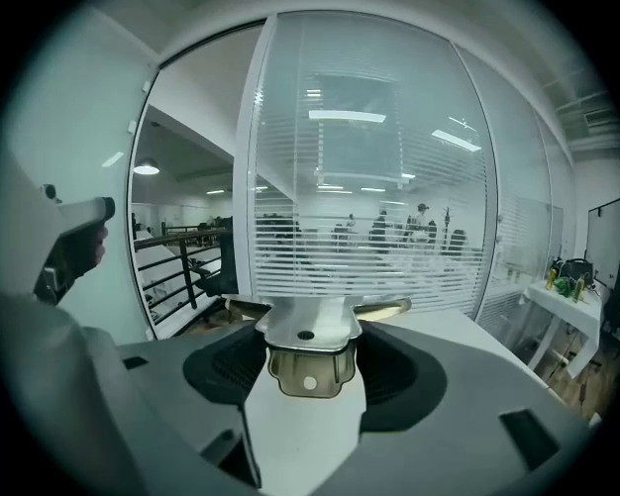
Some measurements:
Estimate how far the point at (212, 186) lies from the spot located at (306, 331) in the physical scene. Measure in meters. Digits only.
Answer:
5.89
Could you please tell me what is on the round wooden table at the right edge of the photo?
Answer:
The table at the right isn't round and wooden; it has a white rectangular top, with a few yellow and green items and a dark object on it.
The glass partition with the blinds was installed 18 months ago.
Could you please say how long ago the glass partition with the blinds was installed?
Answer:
18 months ago
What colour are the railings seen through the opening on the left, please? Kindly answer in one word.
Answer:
Black
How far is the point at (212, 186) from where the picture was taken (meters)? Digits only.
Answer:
4.41
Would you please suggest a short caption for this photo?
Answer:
Fisheye view of a glass-walled office
